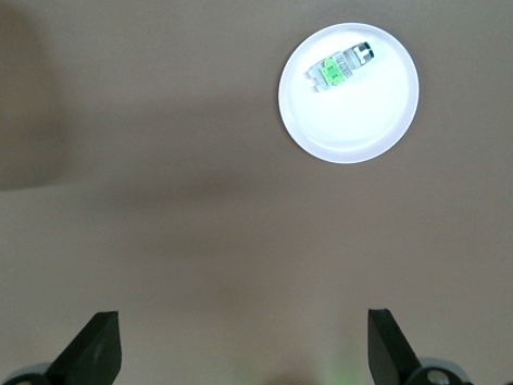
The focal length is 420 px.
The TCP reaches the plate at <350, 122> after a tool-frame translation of 4.8 inches to the right, 2.7 inches up and 16.7 inches forward.
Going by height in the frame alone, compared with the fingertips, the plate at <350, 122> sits higher.
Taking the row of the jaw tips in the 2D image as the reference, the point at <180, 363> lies below it.
